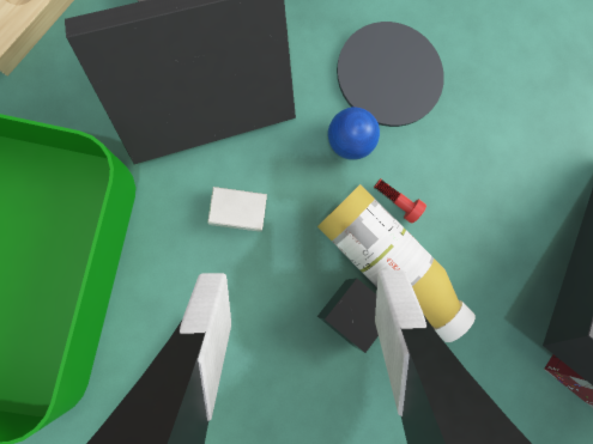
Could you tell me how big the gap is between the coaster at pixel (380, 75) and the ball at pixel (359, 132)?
~0.010 meters
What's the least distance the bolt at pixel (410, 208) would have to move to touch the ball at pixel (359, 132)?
~0.021 meters
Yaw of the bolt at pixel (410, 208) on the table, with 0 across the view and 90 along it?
~36°
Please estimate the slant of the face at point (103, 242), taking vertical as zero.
~0°
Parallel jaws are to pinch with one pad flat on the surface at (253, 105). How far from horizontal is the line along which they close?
~30°
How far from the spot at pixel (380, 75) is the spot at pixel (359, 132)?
~0.077 meters
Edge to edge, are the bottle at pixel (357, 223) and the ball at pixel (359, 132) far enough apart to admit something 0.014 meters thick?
yes
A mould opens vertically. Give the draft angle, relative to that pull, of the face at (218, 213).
~90°
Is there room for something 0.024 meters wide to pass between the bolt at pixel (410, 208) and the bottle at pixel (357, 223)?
no
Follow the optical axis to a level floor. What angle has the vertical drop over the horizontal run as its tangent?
~80°
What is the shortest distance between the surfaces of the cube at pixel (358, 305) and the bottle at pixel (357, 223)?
~0.005 meters
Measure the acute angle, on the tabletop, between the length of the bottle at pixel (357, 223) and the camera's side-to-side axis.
~45°
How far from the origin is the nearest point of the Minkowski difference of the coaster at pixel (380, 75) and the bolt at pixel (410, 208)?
~0.048 meters
